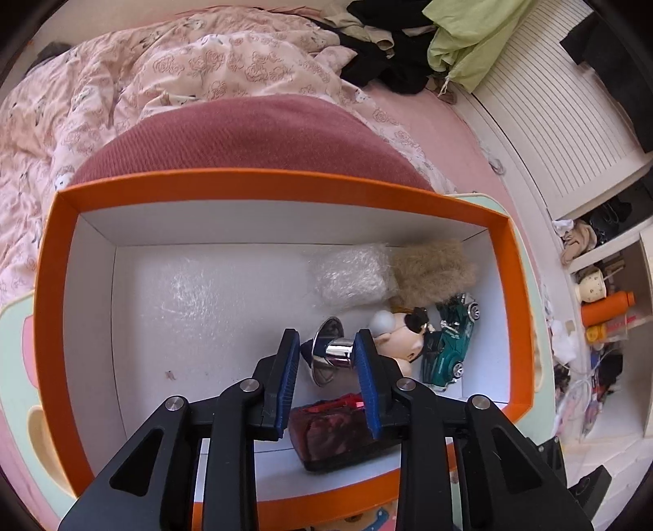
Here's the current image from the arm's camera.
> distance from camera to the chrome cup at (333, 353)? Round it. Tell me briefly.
Roughly 11 centimetres from the viewpoint.
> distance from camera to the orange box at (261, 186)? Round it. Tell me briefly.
Roughly 9 centimetres from the viewpoint.
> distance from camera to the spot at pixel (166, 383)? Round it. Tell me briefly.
Roughly 10 centimetres from the viewpoint.
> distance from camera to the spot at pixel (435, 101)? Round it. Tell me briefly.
Roughly 70 centimetres from the viewpoint.
